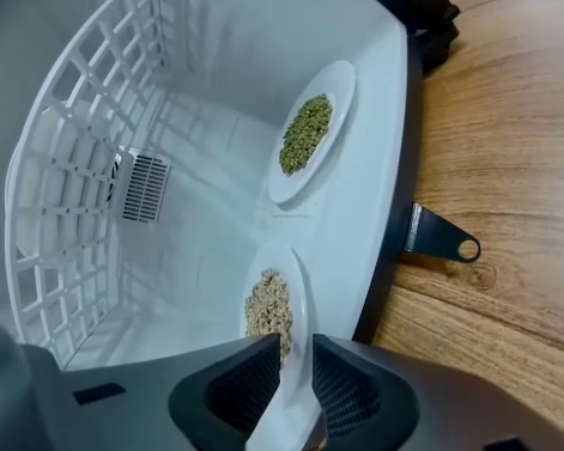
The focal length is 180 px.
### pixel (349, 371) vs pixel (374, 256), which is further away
pixel (374, 256)

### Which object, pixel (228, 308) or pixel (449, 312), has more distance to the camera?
pixel (228, 308)

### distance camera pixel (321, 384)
about 3.2 inches

